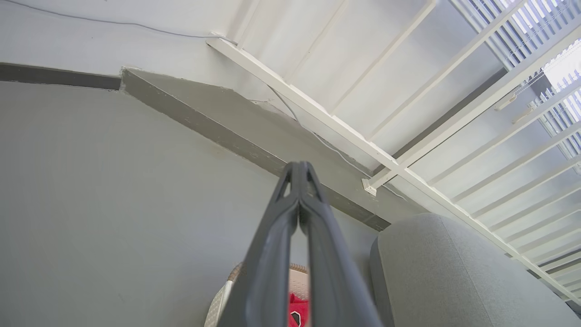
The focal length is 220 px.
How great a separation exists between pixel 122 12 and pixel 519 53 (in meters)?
1.17

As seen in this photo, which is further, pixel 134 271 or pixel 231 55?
pixel 231 55

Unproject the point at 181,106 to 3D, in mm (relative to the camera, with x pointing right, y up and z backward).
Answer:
(-328, 154, -674)

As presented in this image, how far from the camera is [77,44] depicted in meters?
0.50

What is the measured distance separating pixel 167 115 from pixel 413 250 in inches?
32.85

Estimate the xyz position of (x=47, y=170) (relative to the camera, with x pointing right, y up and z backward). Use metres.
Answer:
(-0.486, -0.030, -0.419)

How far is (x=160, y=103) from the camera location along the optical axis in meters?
0.67

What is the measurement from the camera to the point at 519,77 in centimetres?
67.7

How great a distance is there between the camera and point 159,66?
2.165 feet

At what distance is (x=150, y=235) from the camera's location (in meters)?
0.46

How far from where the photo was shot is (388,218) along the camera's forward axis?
953mm

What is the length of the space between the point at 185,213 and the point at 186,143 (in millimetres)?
232

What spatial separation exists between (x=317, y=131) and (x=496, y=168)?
2.642ft

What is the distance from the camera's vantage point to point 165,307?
0.40 meters

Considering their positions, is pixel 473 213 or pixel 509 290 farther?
pixel 473 213

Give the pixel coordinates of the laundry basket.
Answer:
(218,301)

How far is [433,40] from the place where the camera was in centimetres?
82.5
